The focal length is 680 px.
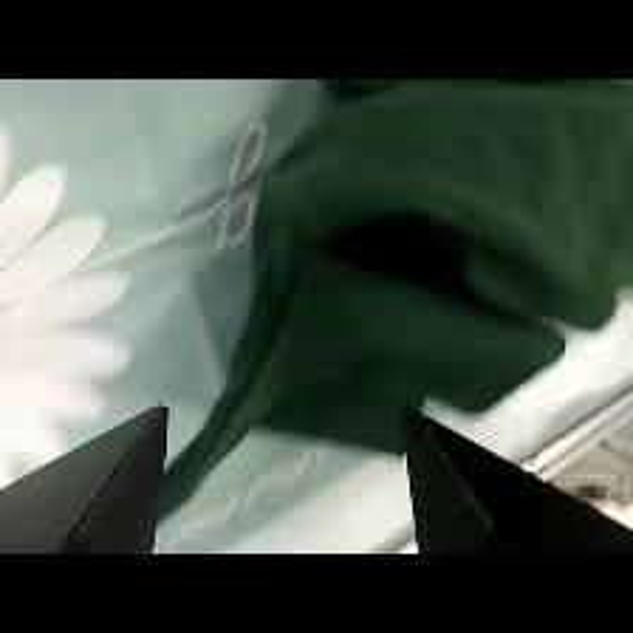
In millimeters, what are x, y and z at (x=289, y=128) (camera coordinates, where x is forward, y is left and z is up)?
(237, 2, 70)

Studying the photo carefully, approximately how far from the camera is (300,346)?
0.261m

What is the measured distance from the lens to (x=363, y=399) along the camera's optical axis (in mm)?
284

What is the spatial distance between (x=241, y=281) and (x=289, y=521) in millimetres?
108

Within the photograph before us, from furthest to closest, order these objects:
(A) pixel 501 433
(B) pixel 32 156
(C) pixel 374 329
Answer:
1. (A) pixel 501 433
2. (C) pixel 374 329
3. (B) pixel 32 156

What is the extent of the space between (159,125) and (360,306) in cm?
9.7

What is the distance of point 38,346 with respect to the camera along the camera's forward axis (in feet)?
0.709

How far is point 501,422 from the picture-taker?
33.5 cm

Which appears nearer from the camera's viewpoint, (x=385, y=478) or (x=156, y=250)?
(x=156, y=250)

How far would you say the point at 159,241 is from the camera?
0.226 metres

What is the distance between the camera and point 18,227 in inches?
8.03

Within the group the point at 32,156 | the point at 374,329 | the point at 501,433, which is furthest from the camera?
the point at 501,433

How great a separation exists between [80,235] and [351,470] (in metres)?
0.152

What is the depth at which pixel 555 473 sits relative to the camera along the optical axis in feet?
1.208

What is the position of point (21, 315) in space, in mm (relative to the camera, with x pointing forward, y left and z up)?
(211, 85, 4)

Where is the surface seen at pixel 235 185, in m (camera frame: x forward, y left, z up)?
(0.234, 0.020, 0.049)

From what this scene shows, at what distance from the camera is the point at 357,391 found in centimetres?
28.1

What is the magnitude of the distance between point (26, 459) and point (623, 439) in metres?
0.324

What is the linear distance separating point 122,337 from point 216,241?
46 millimetres

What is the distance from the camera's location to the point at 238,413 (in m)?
0.257

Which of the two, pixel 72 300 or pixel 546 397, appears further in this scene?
pixel 546 397
